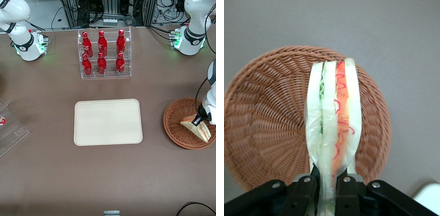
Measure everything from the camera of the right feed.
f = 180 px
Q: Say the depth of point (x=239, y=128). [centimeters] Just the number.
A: 32.9
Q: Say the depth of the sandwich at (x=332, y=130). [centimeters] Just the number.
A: 14.0
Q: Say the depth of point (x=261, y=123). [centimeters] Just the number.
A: 34.2
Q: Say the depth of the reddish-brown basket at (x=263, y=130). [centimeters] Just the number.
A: 34.4
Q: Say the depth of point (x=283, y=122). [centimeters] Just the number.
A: 33.9
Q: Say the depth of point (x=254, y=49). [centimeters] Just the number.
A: 34.2
